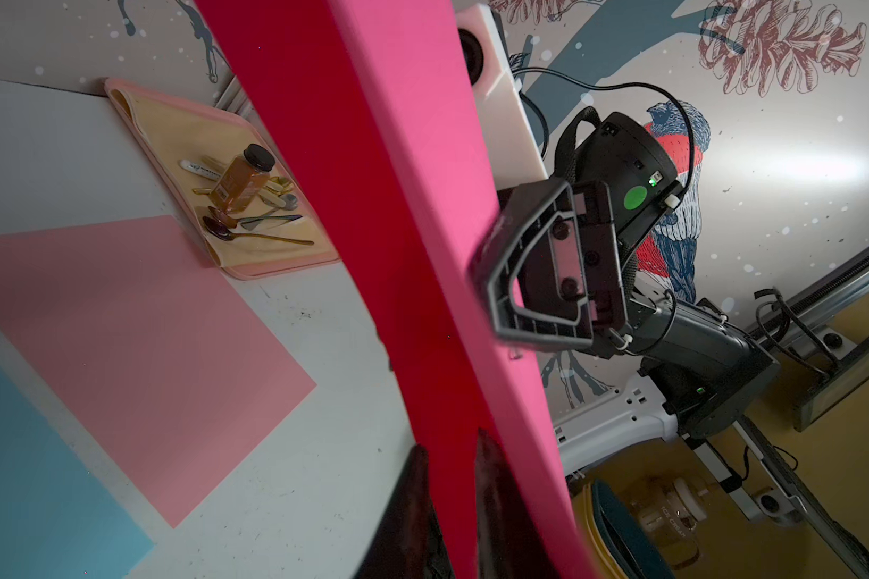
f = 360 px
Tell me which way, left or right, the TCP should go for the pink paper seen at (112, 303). left
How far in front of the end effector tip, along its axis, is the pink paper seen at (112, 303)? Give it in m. 0.24 metres
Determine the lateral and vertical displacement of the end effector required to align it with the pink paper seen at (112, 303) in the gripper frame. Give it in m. left by 0.35 metres and down by 0.12 metres
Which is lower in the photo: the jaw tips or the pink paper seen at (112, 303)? the jaw tips
